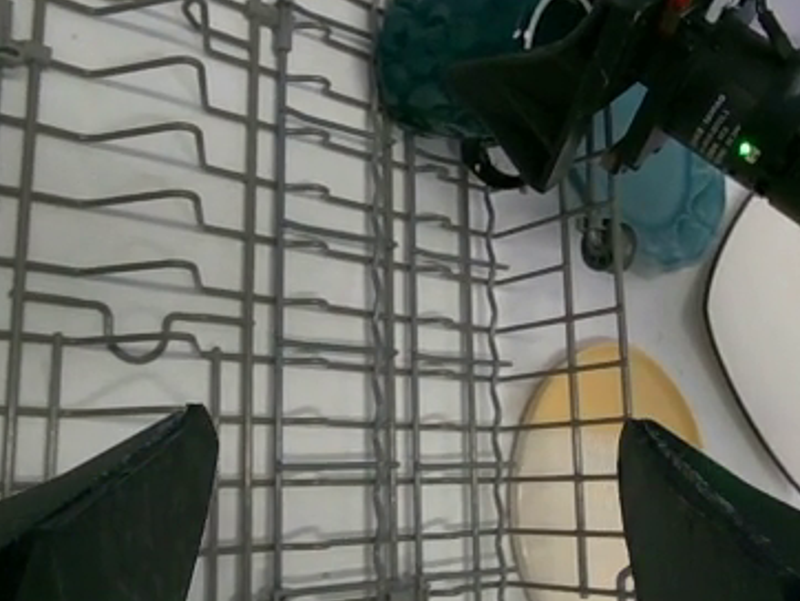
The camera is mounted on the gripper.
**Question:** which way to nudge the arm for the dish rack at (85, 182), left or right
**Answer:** Left.

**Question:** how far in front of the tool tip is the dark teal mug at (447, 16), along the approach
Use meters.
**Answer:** 0.31m.

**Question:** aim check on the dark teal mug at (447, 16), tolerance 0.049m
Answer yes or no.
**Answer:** No.

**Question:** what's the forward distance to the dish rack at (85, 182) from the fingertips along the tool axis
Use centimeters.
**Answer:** 20cm.

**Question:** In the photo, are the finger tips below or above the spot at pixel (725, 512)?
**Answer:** Above.

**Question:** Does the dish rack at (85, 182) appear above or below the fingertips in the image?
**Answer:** Above.

